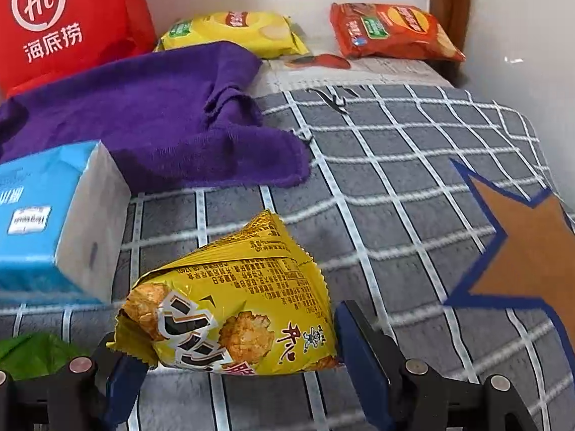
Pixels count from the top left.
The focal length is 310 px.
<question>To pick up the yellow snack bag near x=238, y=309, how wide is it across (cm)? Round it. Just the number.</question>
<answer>4</answer>
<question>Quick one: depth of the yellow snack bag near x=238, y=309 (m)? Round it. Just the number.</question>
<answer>0.08</answer>
